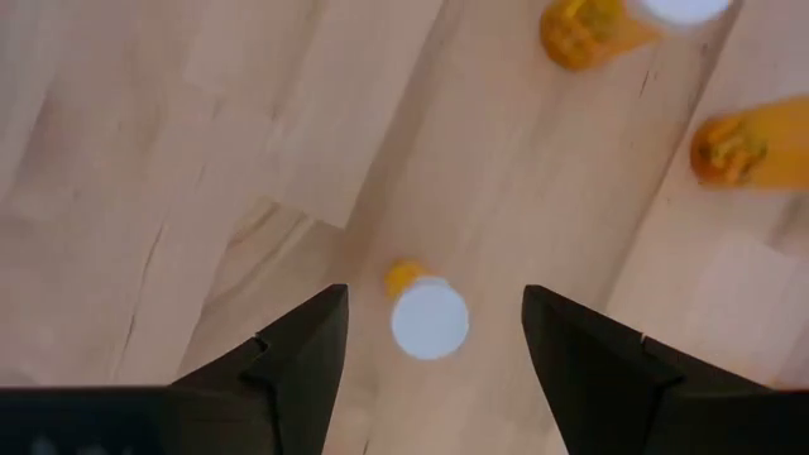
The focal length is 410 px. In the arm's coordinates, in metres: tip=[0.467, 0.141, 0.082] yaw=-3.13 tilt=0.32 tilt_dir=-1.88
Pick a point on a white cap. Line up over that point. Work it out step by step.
White cap: pixel (431, 315)
Spot straight below the gripper: (426, 283)
Error right in the picture ≈ 0.002 m
Error up in the picture ≈ -0.010 m
Picture right, in the arm's axes = (cos(yaw), sin(yaw)) = (cos(-3.13), sin(-3.13)) = (-1.000, -0.012)
Picture up, in the arm's axes = (-sin(yaw), cos(yaw)) = (0.012, -1.000)
Move = error right × picture right + error up × picture up = 0.002 × (-1.000, -0.012) + (-0.010) × (0.012, -1.000) = (-0.002, 0.010) m
New position = tip + move = (0.467, 0.141) + (-0.002, 0.010) = (0.465, 0.151) m
Length of the move = √((-0.002)² + 0.010²) = 0.010 m
Already lined up (within 0.02 m)? 0.010 < 0.02, so yes
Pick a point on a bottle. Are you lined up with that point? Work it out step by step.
Bottle: pixel (751, 143)
Spot straight below the gripper: (426, 283)
Error right in the picture ≈ 0.154 m
Error up in the picture ≈ 0.055 m
Picture right, in the arm's axes = (cos(yaw), sin(yaw)) = (cos(-3.13), sin(-3.13)) = (-1.000, -0.012)
Picture up, in the arm's axes = (-sin(yaw), cos(yaw)) = (0.012, -1.000)
Move = error right × picture right + error up × picture up = 0.154 × (-1.000, -0.012) + 0.055 × (0.012, -1.000) = (-0.153, -0.057) m
New position = tip + move = (0.467, 0.141) + (-0.153, -0.057) = (0.314, 0.084) m
Length of the move = √((-0.153)² + (-0.057)²) = 0.163 m
Lined up (within 0.02 m)? 0.163 ≥ 0.02, so no
